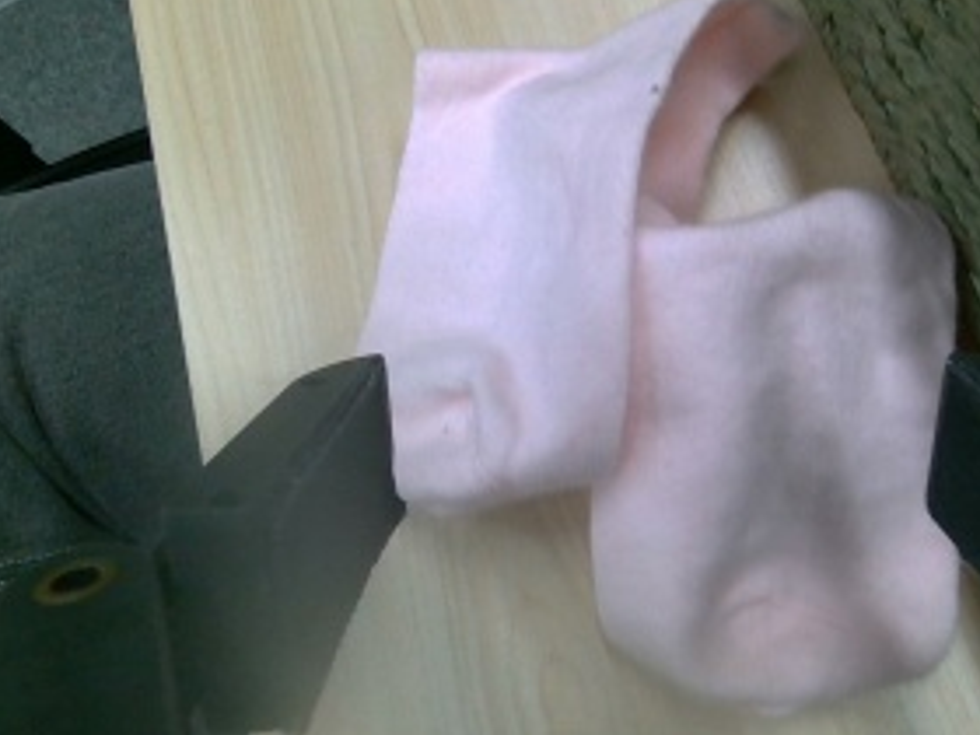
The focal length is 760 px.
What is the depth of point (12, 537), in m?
0.280
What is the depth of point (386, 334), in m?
0.180
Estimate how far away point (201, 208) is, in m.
0.212
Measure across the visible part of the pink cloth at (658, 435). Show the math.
Actual span ≈ 14.4 cm
Edges: (658, 12), (658, 673)
Apparent span = 673 - 12 = 661 px
